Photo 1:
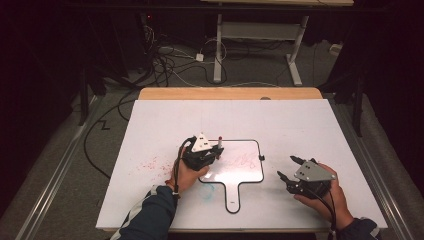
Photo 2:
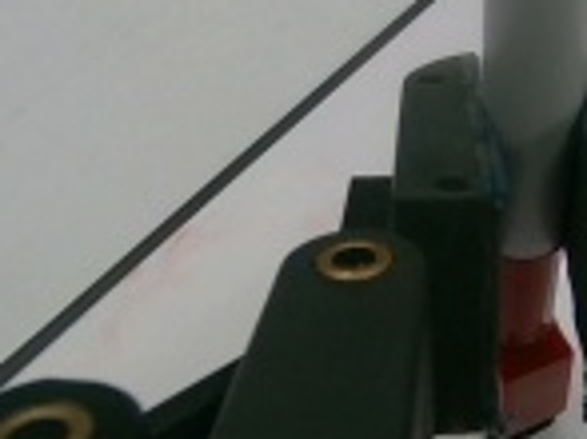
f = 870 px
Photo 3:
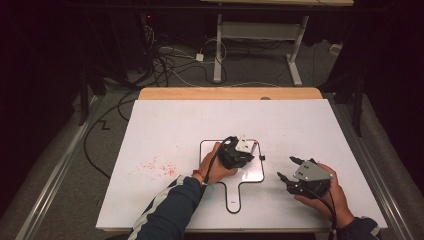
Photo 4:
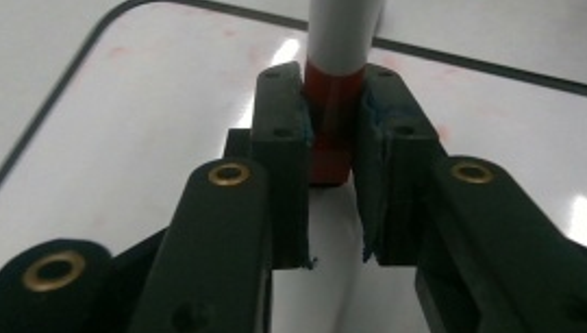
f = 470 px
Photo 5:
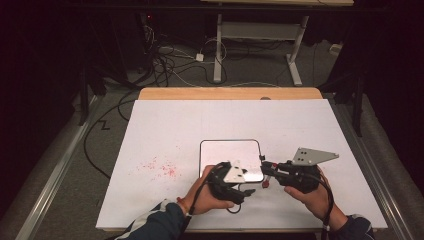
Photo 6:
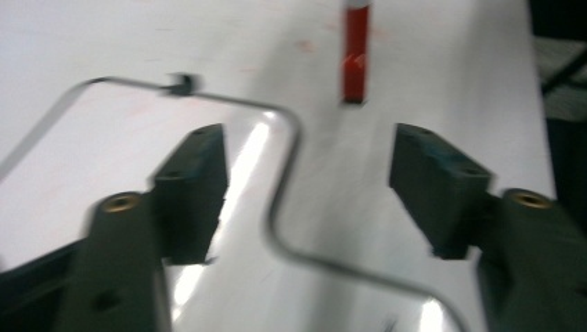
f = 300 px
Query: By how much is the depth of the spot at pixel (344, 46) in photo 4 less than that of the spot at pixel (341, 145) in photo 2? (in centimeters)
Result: 9.6 centimetres
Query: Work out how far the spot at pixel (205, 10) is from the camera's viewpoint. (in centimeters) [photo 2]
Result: 21.3 centimetres
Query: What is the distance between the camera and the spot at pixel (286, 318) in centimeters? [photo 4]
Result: 10.5 centimetres
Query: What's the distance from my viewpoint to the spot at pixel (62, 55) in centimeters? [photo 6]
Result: 23.8 centimetres
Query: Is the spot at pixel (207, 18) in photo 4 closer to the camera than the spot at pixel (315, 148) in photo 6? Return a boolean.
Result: true
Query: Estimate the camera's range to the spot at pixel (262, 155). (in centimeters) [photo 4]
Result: 7.6 centimetres
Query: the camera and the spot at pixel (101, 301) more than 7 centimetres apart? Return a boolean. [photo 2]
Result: true
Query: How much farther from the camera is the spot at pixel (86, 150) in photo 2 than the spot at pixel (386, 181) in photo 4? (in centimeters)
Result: 11.3 centimetres
